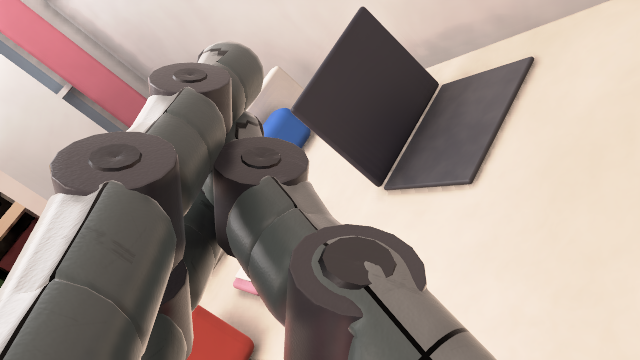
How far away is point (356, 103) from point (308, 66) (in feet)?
2.369

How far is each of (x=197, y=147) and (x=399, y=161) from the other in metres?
0.922

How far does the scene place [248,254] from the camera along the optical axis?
0.090 m

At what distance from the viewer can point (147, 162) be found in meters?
0.077

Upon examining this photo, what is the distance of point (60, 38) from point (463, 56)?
6.057 feet

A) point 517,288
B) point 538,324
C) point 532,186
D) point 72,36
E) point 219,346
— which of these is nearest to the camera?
point 538,324

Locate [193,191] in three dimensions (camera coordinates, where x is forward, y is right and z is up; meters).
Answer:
(0.087, -0.021, -0.002)

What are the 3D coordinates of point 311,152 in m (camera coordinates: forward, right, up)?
(1.437, -0.023, 0.074)

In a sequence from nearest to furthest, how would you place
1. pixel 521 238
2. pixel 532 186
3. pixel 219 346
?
pixel 521 238 → pixel 532 186 → pixel 219 346

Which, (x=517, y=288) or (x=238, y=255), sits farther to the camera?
(x=517, y=288)

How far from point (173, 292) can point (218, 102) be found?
0.038 m

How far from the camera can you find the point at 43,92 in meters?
2.269

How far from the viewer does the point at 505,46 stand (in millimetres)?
986

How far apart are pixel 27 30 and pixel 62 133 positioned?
43.8 centimetres

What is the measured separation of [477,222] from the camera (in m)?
0.732

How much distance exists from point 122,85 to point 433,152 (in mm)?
1838

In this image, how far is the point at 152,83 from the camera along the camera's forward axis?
102 millimetres

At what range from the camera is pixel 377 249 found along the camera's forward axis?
3.09 inches

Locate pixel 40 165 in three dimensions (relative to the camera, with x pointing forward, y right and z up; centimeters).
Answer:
(224.6, -117.5, 6.1)

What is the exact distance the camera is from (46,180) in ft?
7.394

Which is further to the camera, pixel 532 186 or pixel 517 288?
pixel 532 186

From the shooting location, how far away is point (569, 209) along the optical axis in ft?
2.039

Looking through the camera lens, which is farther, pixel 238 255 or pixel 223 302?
pixel 223 302
